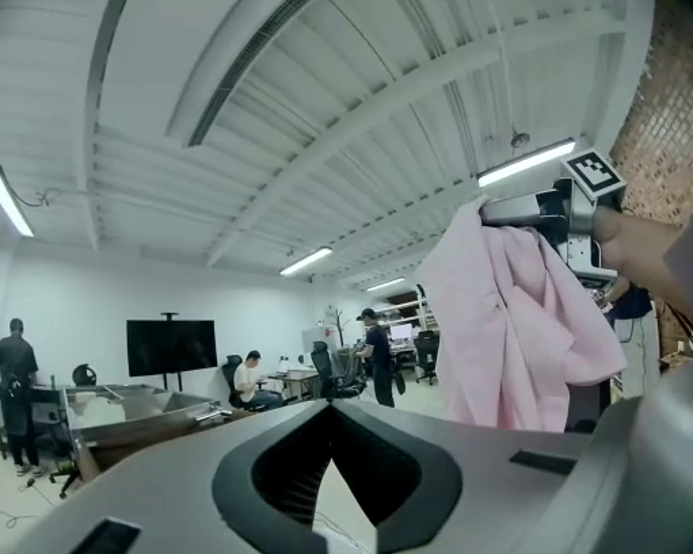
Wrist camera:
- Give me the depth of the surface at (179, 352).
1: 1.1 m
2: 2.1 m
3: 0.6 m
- 2
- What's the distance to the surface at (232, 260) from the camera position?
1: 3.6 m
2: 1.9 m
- 1
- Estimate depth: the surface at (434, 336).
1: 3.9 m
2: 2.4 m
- 1
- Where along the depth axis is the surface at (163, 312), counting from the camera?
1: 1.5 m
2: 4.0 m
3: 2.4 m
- 3
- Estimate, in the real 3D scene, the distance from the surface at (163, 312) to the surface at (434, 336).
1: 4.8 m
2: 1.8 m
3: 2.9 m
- 1
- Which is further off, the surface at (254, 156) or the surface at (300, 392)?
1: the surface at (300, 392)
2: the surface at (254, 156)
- 1
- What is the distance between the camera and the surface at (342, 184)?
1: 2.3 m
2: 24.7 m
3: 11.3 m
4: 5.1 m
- 1
